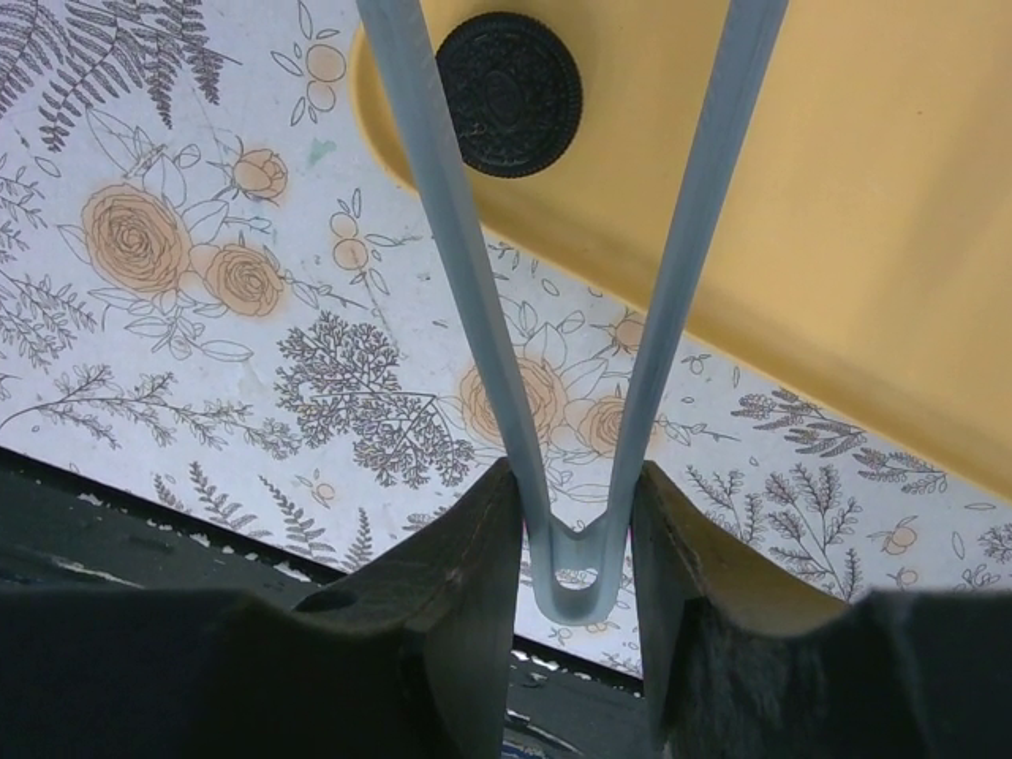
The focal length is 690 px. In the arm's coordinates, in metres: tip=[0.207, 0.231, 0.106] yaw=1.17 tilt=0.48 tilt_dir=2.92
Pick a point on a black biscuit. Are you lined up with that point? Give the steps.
Black biscuit: pixel (509, 71)
Going straight down, the gripper lands at: (607, 327)
Error right in the image ≈ -0.027 m
Error up in the image ≈ 0.083 m
Image right, in the arm's axes = (cos(yaw), sin(yaw)) = (cos(1.17), sin(1.17)) = (0.390, 0.921)
Image up, in the arm's axes = (-sin(yaw), cos(yaw)) = (-0.921, 0.390)
Move = error right × image right + error up × image up = -0.027 × (0.390, 0.921) + 0.083 × (-0.921, 0.390) = (-0.087, 0.008) m
Goal = tip + move = (0.207, 0.231) + (-0.087, 0.008) = (0.120, 0.239) m
Distance to move = √((-0.087)² + 0.008²) = 0.087 m
Lined up (within 0.02 m)? 0.087 ≥ 0.02, so no
